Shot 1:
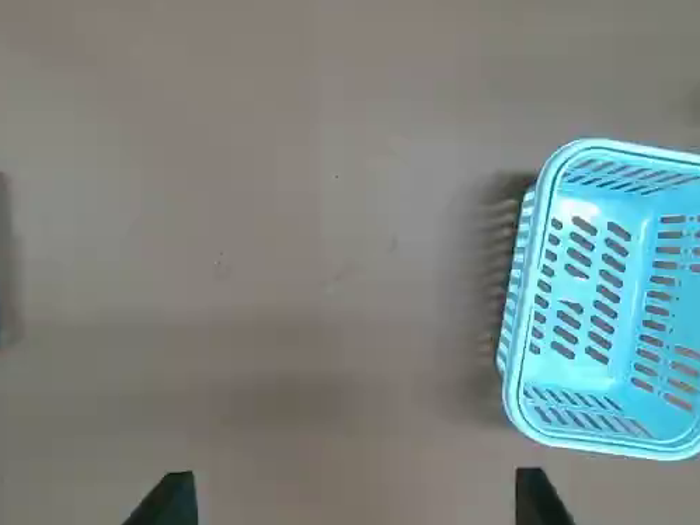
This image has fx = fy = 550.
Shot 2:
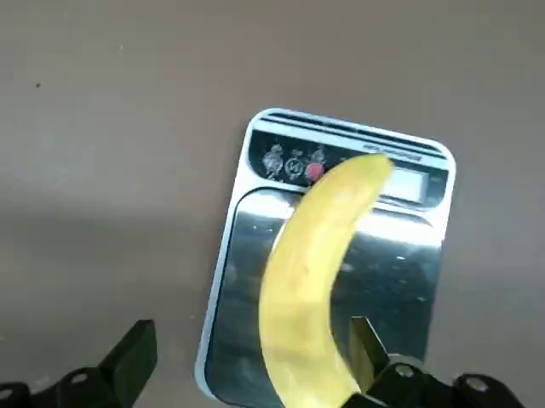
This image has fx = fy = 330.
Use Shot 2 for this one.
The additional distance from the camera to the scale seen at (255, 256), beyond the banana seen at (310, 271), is 0.035 meters.
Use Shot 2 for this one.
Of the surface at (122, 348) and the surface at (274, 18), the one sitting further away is the surface at (274, 18).
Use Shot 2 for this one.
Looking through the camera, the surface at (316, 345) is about 0.188 meters away.
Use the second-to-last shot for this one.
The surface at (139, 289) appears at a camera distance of 0.630 meters.
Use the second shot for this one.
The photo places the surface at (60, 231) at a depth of 0.244 meters.
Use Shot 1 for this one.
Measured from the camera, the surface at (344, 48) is 0.614 meters away.
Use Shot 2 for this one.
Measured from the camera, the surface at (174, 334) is 0.239 meters away.
